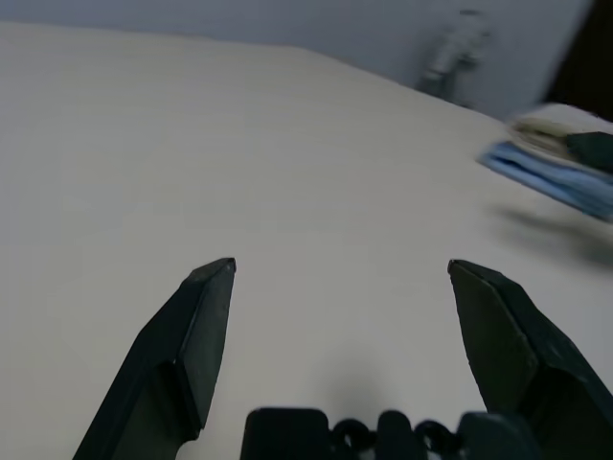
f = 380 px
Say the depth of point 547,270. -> ~14.6 inches
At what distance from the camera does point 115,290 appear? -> ~9.3 inches
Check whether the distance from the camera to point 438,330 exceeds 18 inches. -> No
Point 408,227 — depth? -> ~15.2 inches
